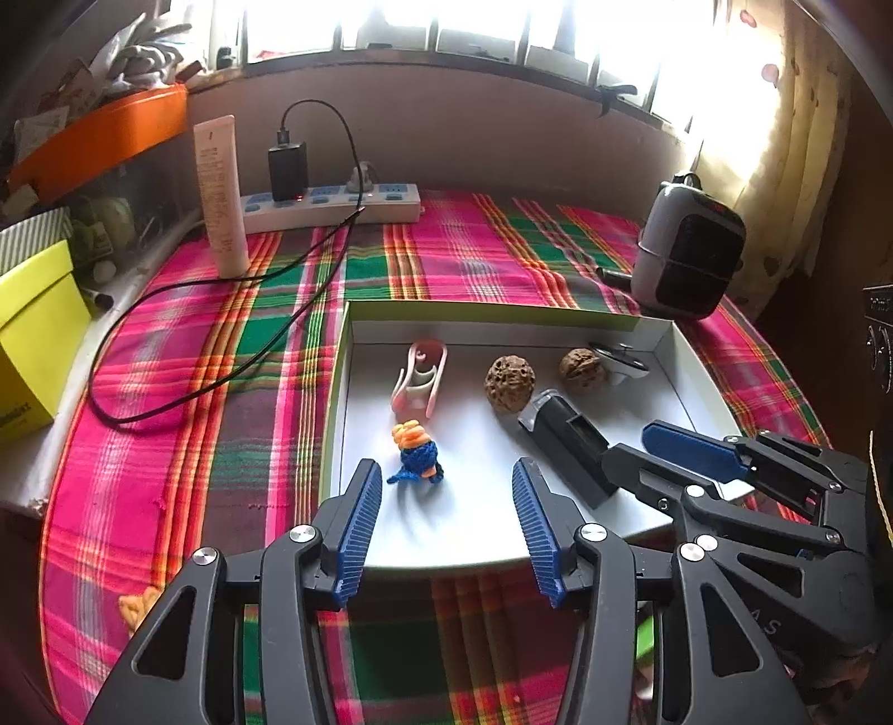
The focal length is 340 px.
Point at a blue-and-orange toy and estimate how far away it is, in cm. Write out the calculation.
Location: (417, 446)
Edge pixels: (415, 420), (415, 481)
Size in pixels = 481 − 420 = 61 px
Real size ≈ 2.9 cm
Distance from the camera = focal length × real size / size in pixels = 340 × 2.9 / 61 = 16.2 cm
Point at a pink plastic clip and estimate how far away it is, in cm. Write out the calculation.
Location: (417, 386)
Edge pixels: (400, 373), (439, 382)
Size in pixels = √((439 − 400)² + (382 − 373)²) = 40 px
Real size ≈ 2.2 cm
Distance from the camera = focal length × real size / size in pixels = 340 × 2.2 / 40 = 18.7 cm
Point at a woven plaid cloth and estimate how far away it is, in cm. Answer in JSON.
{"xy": [224, 472], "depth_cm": 14.9}
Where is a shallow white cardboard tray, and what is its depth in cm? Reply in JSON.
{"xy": [460, 522], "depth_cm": 15.1}
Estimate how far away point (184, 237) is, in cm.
31.9
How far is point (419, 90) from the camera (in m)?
0.362
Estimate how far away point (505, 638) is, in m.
0.116
